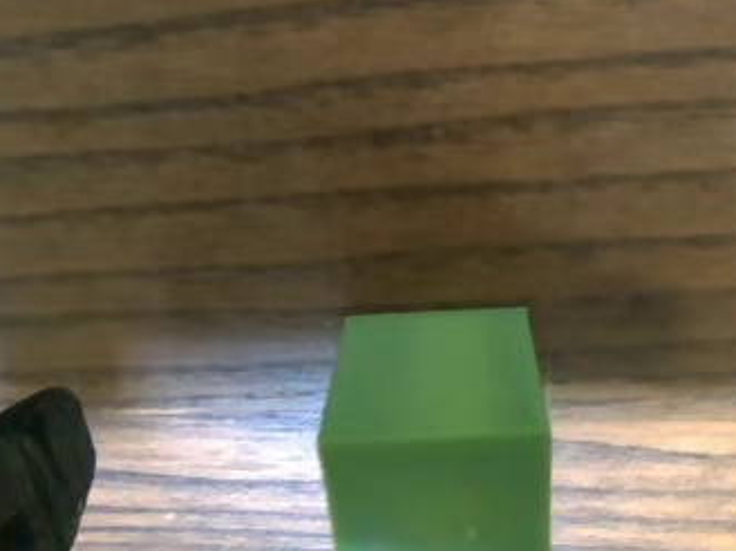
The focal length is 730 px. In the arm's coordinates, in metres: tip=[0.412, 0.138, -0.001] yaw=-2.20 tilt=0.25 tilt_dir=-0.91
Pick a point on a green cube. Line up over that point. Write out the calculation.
Green cube: at (435, 449)
Where the gripper would land: (449, 426)
Gap right in the picture ≈ -0.001 m
Gap up in the picture ≈ 0.008 m (as if seen from straight overhead; perspective puts the point's pixel below the landing spot)
Picture right, in the arm's axes = (cos(yaw), sin(yaw)) = (cos(-2.20), sin(-2.20)) = (-0.589, -0.808)
Picture up, in the arm's axes = (-sin(yaw), cos(yaw)) = (0.808, -0.589)
Move = gap right × picture right + gap up × picture up = -0.001 × (-0.589, -0.808) + 0.008 × (0.808, -0.589) = (0.007, -0.004) m
Goal = tip + move = (0.412, 0.138) + (0.007, -0.004) = (0.419, 0.134) m
Length of the move = √(0.007² + (-0.004)²) = 0.008 m
Lined up before moving (within 0.02 m)? 0.008 < 0.02, so yes
